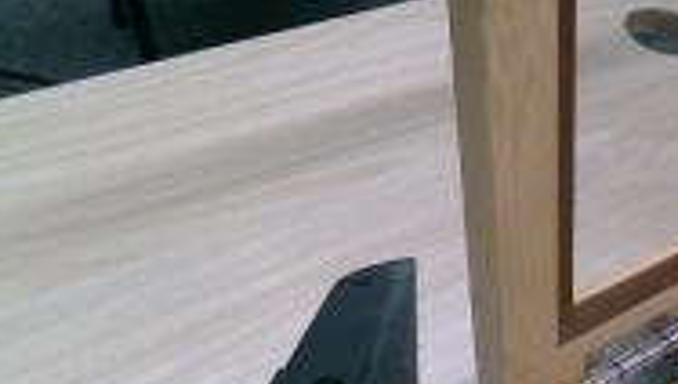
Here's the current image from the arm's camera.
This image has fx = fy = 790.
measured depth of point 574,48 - 15.8 cm
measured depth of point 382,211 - 34.8 cm
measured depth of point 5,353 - 29.9 cm
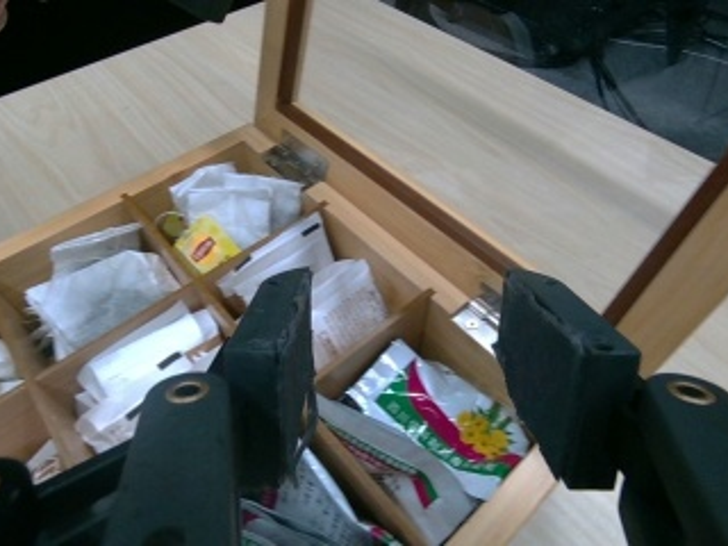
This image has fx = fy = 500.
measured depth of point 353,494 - 16.1 cm
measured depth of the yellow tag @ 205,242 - 23.7 cm
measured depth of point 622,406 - 7.0 cm
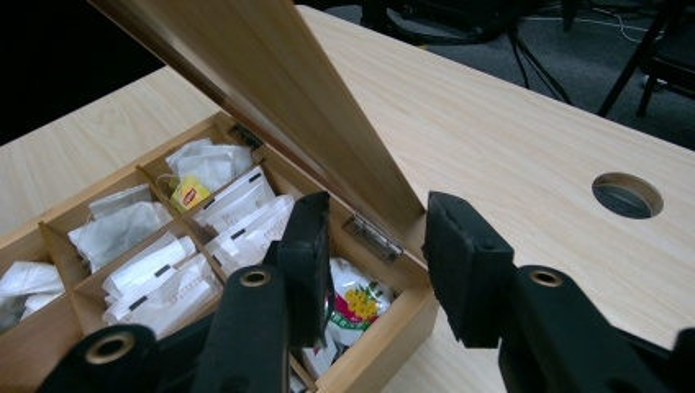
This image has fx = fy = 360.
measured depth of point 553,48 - 153.2 cm
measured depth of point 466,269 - 7.3 cm
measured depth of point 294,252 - 7.2 cm
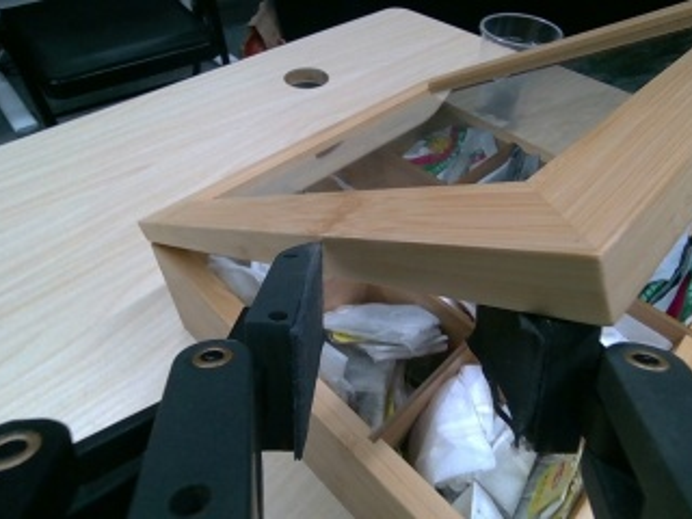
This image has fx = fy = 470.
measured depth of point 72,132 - 44.2 cm
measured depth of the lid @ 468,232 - 8.1 cm
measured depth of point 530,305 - 7.5 cm
